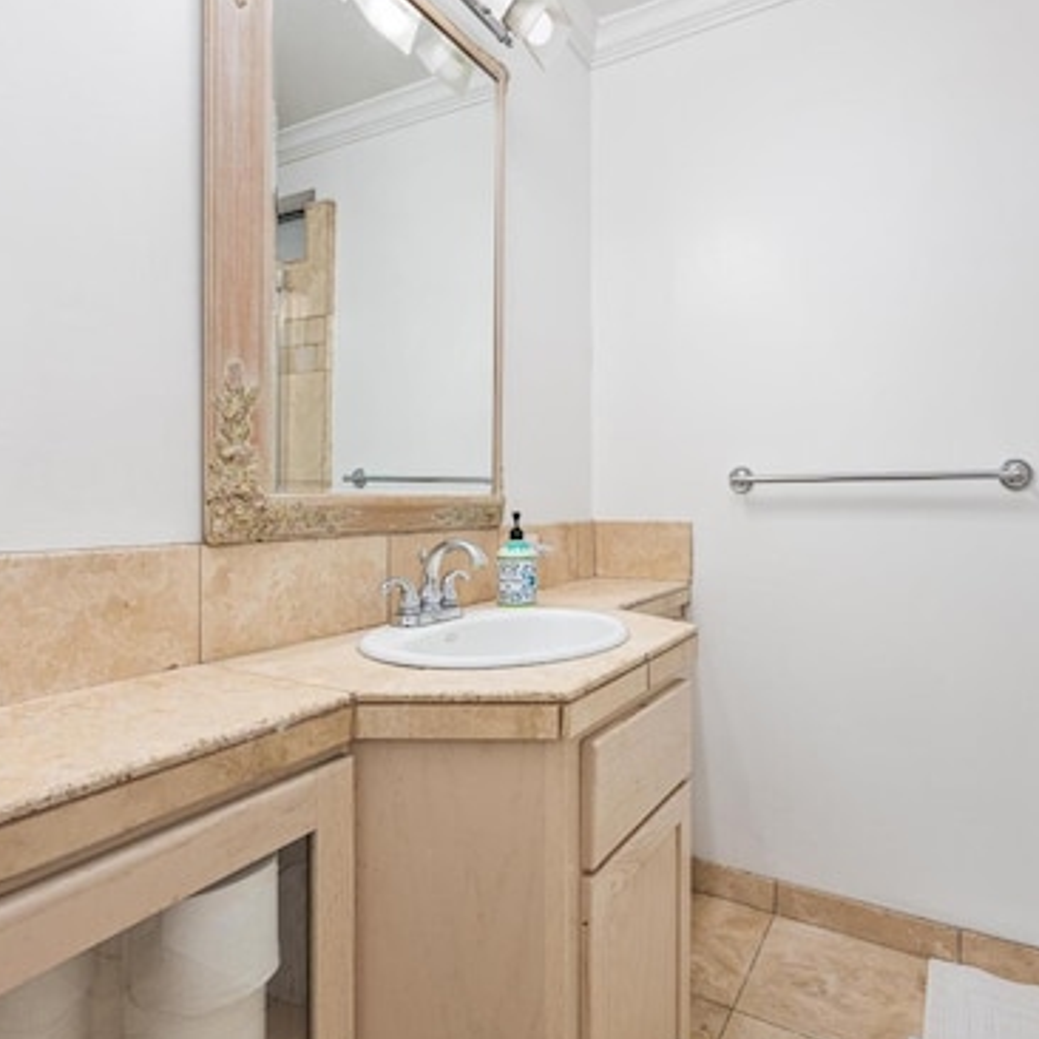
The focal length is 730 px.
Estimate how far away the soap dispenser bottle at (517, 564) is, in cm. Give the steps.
Opposite edges: (517, 511), (517, 606)
Real size ~ 18.9 cm
Size in pixels = 606 - 511 = 95 px
Depth = focal length * real size / size in pixels = 730 * 18.9 / 95 = 145.2 cm
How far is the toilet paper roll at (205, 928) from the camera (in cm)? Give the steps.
Opposite edges: (127, 994), (279, 916)
Real size ~ 16.0 cm
Size in pixels = sqrt((279 - 127)**2 + (994 - 916)**2) = 171 px
Depth = focal length * real size / size in pixels = 730 * 16.0 / 171 = 68.3 cm
